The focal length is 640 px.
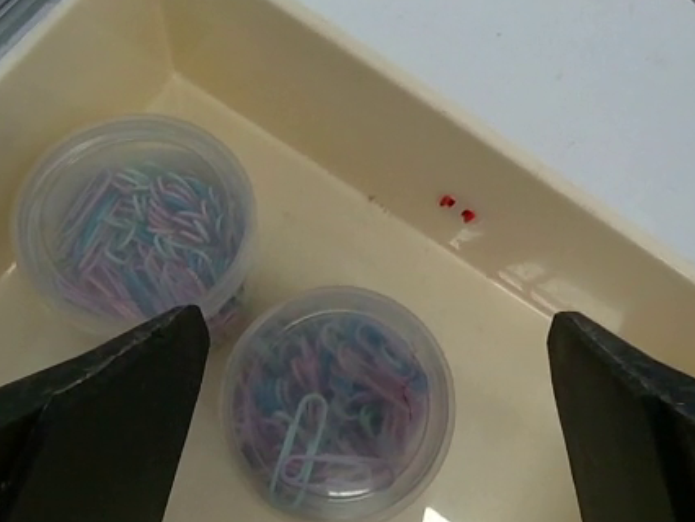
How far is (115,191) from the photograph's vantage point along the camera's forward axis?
17.2 cm

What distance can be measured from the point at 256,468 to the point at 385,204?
106mm

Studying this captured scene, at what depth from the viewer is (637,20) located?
27.1 centimetres

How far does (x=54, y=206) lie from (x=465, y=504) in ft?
0.505

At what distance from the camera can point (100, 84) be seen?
18.9 centimetres

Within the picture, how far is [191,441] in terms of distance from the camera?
204 mm

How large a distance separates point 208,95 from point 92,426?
154mm

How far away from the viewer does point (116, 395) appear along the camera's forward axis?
110mm

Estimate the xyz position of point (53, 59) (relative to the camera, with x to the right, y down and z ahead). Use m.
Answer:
(-0.072, -0.050, 0.162)

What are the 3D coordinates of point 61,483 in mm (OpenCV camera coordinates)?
(-40, 31, 93)

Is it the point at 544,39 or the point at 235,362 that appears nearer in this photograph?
the point at 235,362

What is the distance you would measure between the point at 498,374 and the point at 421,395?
6.7cm

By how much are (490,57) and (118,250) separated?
0.544ft

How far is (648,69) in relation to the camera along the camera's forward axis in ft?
0.870

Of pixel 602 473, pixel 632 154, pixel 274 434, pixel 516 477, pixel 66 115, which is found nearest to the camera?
pixel 602 473

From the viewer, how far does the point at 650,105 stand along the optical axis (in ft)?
0.856

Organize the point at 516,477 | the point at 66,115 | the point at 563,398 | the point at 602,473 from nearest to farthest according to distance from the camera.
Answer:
1. the point at 602,473
2. the point at 563,398
3. the point at 66,115
4. the point at 516,477

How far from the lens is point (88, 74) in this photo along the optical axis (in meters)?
0.180

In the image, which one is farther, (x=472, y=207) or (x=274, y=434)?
(x=472, y=207)

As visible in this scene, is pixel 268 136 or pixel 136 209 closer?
pixel 136 209

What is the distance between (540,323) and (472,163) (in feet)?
0.267

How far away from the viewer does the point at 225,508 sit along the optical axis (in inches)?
7.91

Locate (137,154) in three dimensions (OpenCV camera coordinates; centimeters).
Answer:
(-5.6, -2.9, 17.7)
